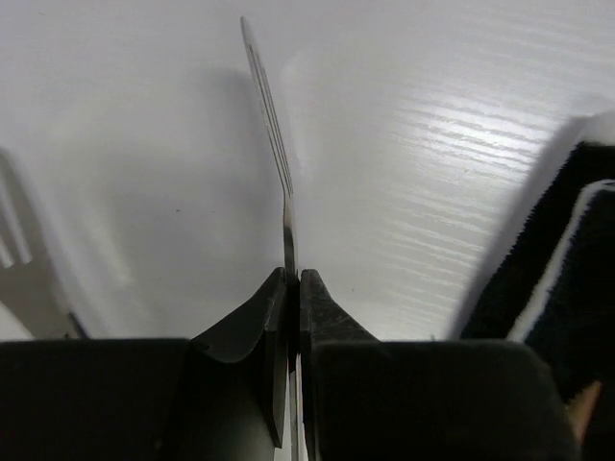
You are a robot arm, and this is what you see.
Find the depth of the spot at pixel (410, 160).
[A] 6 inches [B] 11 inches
[A] 6 inches
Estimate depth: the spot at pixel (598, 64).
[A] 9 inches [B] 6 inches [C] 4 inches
[B] 6 inches
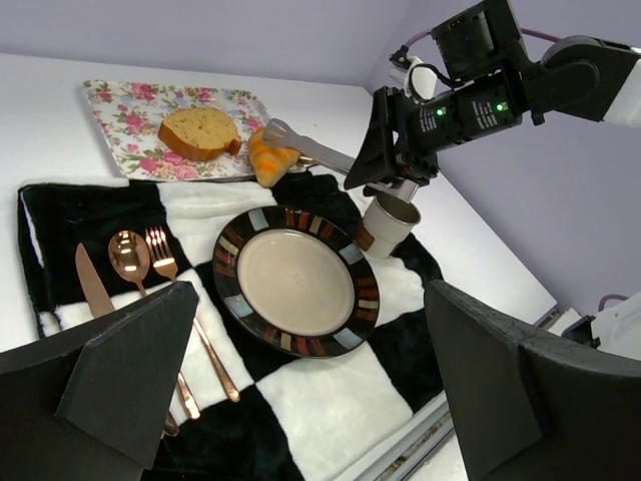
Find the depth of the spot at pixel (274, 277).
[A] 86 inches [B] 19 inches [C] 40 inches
[B] 19 inches
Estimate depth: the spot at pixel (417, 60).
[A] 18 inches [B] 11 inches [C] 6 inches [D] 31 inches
[A] 18 inches
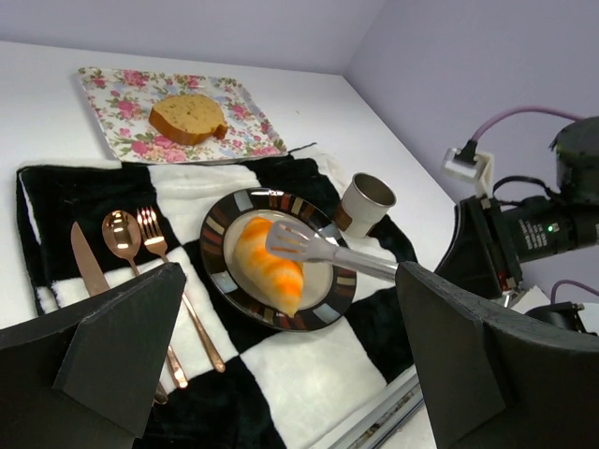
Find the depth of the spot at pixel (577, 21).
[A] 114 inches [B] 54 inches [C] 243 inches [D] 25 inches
[D] 25 inches
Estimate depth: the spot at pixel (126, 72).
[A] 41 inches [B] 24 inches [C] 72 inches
[B] 24 inches
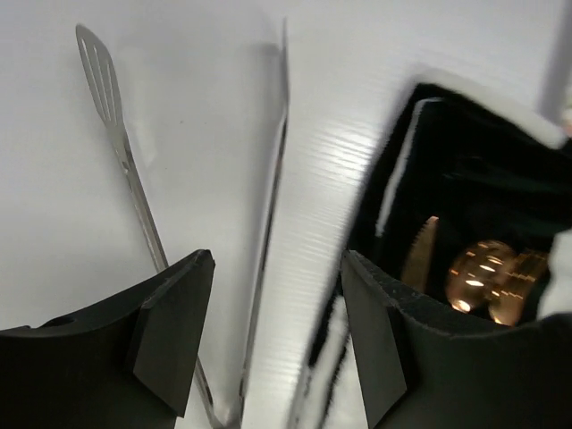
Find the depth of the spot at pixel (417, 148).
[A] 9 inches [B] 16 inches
[A] 9 inches
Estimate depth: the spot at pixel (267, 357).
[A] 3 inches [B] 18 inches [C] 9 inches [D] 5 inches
[C] 9 inches
